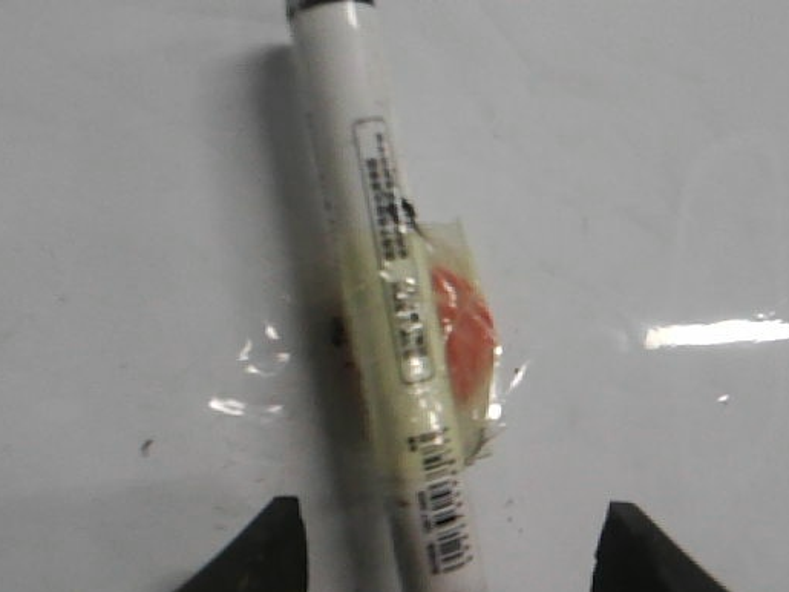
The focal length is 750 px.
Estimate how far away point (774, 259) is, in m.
0.18
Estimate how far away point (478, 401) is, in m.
0.14
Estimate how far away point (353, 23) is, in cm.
13.1
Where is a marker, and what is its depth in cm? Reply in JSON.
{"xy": [373, 230], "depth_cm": 12.9}
